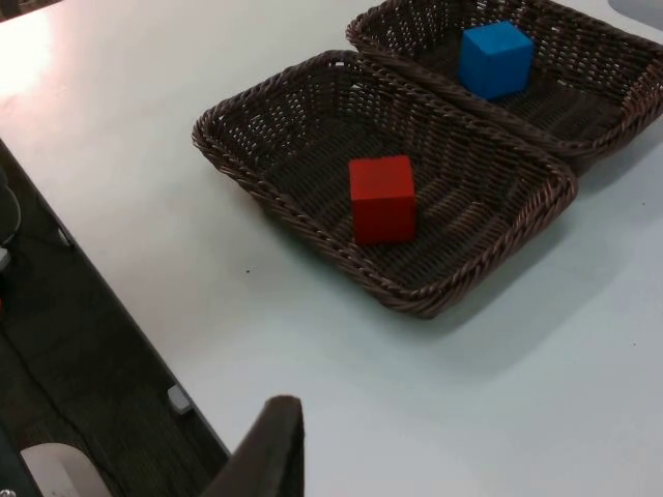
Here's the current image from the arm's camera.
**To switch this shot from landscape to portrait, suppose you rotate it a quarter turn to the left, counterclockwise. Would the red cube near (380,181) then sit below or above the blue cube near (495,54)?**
below

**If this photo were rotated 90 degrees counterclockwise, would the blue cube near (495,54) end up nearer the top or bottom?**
top

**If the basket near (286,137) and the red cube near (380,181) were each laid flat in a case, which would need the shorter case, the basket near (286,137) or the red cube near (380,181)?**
the red cube

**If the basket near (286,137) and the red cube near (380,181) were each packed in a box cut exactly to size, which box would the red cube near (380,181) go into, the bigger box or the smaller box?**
the smaller box

